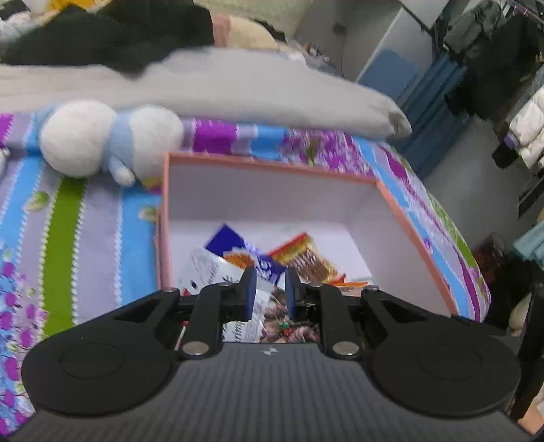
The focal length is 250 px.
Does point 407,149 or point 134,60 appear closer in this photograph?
point 134,60

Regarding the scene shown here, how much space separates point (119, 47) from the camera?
43.1cm

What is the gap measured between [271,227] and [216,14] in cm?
96.1

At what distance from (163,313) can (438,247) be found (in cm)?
69.2

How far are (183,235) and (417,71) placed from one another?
1735mm

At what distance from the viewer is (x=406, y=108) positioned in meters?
2.041

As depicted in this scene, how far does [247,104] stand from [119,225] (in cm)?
35.5

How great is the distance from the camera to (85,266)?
0.785ft

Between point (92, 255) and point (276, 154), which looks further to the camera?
point (276, 154)

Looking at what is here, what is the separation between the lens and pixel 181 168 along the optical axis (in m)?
0.265

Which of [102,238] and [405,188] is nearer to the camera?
[102,238]

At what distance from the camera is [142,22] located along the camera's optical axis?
19.40 inches

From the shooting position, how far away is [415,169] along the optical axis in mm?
2101

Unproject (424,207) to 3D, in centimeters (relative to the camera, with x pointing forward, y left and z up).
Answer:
(69.2, -47.1, 1.9)

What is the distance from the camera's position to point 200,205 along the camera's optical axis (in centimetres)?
32.2

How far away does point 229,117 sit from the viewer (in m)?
0.472

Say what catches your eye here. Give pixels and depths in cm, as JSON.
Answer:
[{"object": "pink box", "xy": [268, 166], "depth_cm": 30.8}, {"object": "grey duvet", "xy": [238, 91], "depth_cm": 52.3}, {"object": "white shrimp-flavour snack bag", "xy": [272, 312], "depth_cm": 25.1}]

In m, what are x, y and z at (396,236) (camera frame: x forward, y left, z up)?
(0.370, -0.196, -0.036)
